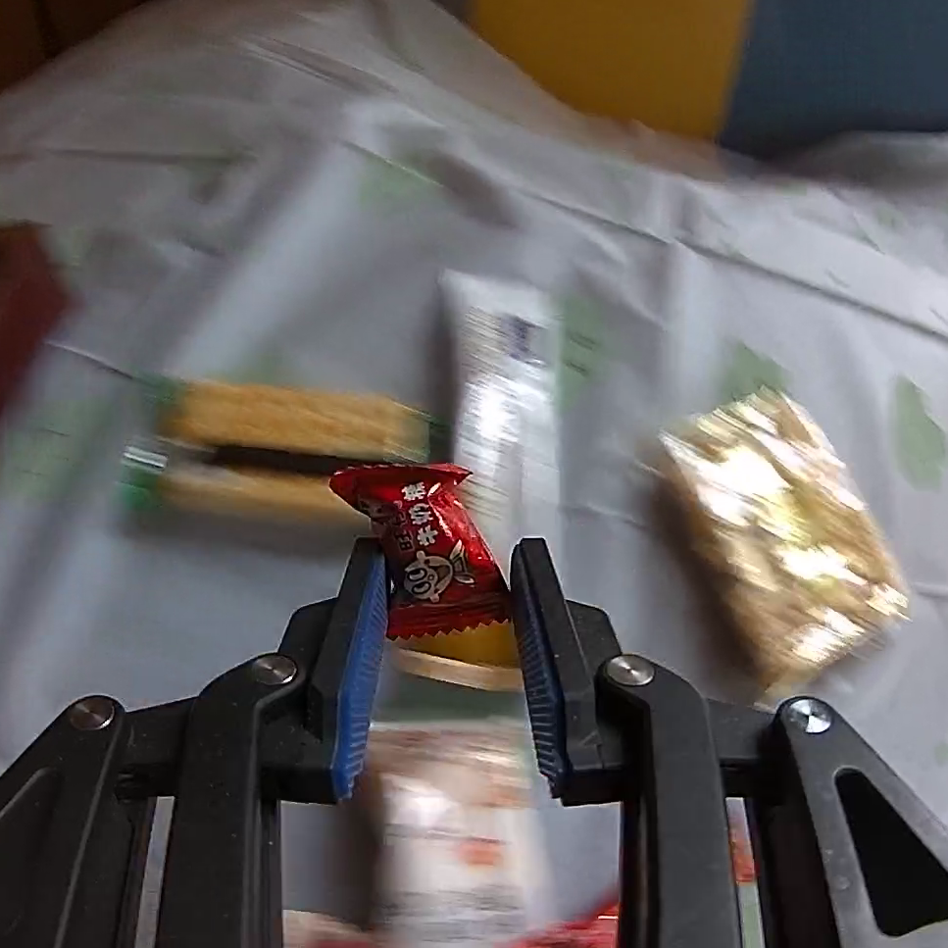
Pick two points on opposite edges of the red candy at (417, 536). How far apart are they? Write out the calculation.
Physical span ≈ 3.4 cm
Edges: (394, 465), (448, 632)
Apparent span = √((448 − 394)² + (632 − 465)²) = 176 px
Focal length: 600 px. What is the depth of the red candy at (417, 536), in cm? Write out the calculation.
Depth = focal length × physical span / apparent span = 600 × 3.4 / 176 = 11.6 cm
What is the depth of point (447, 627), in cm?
11.0
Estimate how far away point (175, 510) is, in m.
0.198
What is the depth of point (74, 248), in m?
0.292
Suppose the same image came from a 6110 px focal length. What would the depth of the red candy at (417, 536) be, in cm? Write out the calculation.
Depth = focal length × physical span / apparent span = 6110 × 3.4 / 176 = 118.0 cm
